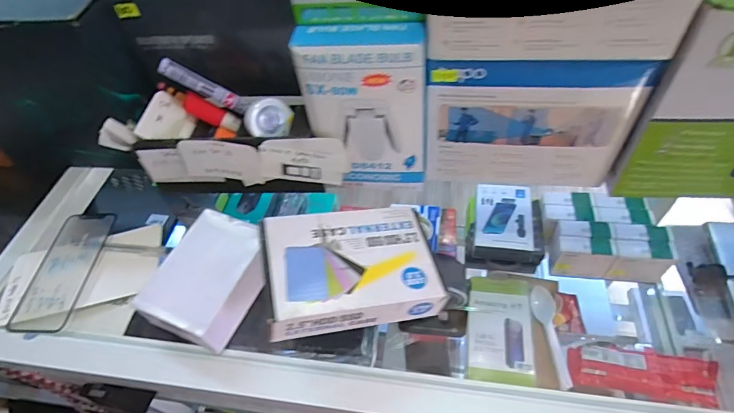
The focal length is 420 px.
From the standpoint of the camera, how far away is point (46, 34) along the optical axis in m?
0.394

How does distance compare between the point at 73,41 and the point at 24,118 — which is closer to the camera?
the point at 73,41

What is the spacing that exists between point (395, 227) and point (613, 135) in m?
0.217

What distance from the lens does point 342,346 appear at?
625 millimetres

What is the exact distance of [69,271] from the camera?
0.444 meters

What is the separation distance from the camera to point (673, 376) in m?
0.525

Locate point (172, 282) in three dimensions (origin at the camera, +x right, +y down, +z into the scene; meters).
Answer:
(-0.179, 0.069, 0.382)

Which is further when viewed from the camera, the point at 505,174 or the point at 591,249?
the point at 591,249

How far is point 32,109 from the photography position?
1.566 feet

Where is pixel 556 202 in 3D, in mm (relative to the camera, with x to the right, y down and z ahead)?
(293, -6, 643)

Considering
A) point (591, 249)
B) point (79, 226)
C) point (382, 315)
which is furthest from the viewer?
point (591, 249)

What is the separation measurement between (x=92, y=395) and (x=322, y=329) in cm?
40.6

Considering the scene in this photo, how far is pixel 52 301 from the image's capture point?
1.396 feet

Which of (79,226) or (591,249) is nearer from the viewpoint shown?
(79,226)

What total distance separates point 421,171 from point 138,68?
1.070 ft

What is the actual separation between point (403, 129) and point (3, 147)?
1.778ft

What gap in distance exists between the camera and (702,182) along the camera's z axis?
39.6cm

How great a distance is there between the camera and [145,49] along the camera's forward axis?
44.6cm

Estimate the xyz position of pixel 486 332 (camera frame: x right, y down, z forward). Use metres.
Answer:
(0.174, 0.183, 0.605)

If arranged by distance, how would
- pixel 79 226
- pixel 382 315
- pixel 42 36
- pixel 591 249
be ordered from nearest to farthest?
pixel 382 315
pixel 42 36
pixel 79 226
pixel 591 249

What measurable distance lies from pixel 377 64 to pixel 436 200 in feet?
1.086

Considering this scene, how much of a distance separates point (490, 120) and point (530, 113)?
35 millimetres

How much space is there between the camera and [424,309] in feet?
1.191
